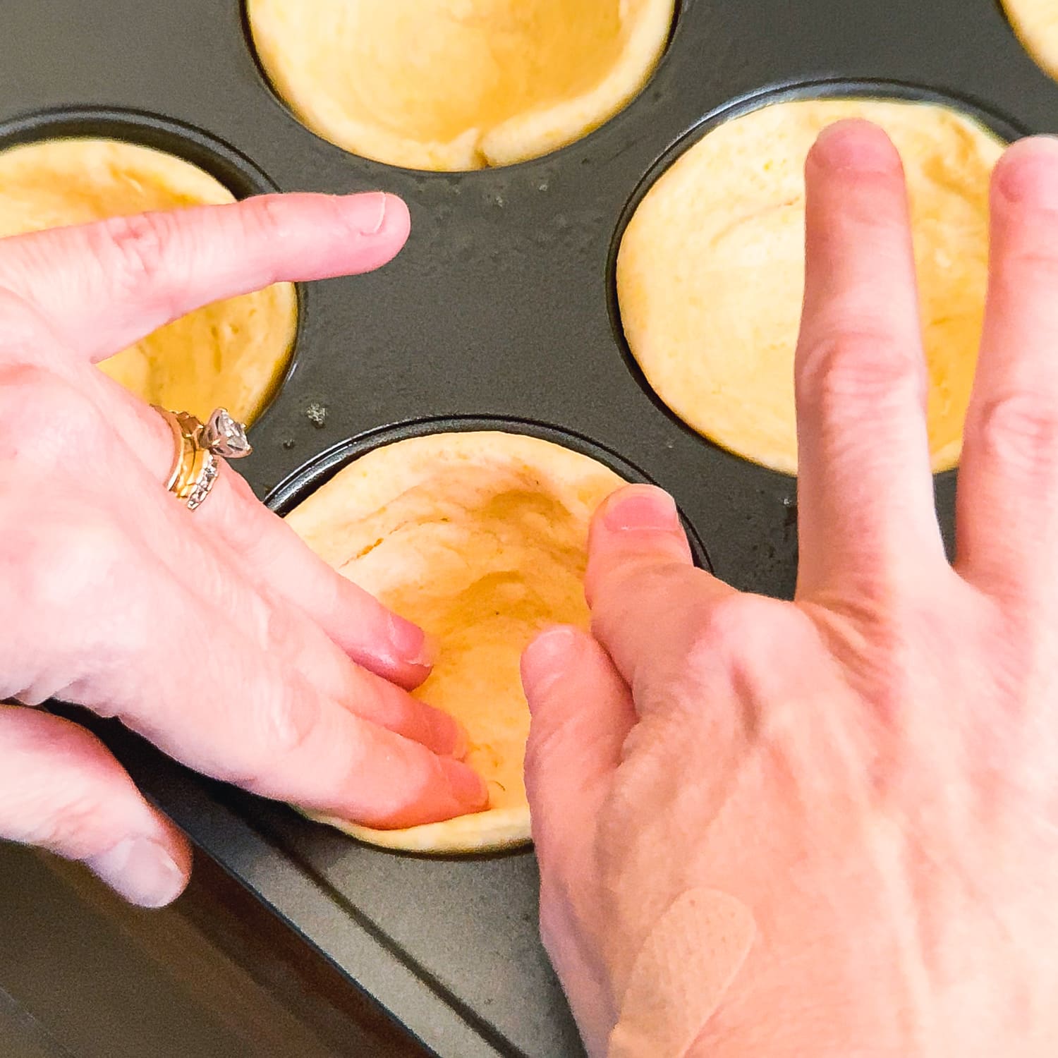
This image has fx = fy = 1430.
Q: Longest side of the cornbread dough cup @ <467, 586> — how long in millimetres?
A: Probably 71 mm.
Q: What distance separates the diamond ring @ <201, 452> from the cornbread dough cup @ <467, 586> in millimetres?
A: Roughly 70 mm.
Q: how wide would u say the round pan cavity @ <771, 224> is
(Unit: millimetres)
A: Looks like 73 mm.
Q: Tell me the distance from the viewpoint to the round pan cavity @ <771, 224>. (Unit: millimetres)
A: Around 262 mm.
